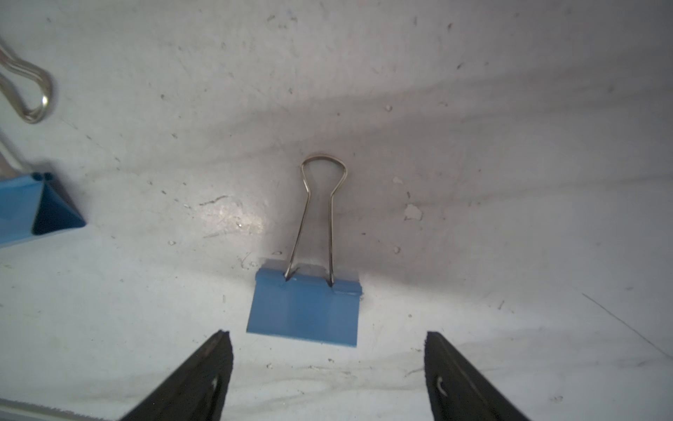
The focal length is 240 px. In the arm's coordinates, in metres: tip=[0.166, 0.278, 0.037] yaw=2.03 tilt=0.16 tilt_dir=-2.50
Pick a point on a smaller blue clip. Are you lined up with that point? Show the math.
Smaller blue clip: at (304, 309)
Where the gripper would land: (331, 319)
Gap right in the image ≈ -0.013 m
Gap up in the image ≈ 0.003 m
Image right, in the arm's axes = (cos(yaw), sin(yaw)) = (cos(2.03), sin(2.03)) = (-0.443, 0.896)
Image up, in the arm's axes = (-sin(yaw), cos(yaw)) = (-0.896, -0.443)
Move = gap right × image right + gap up × image up = -0.013 × (-0.443, 0.896) + 0.003 × (-0.896, -0.443) = (0.003, -0.013) m
Goal = tip + move = (0.166, 0.278) + (0.003, -0.013) = (0.169, 0.265) m
Length of the move = √(0.003² + (-0.013)²) = 0.013 m
Lined up (within 0.02 m)? 0.013 < 0.02, so yes
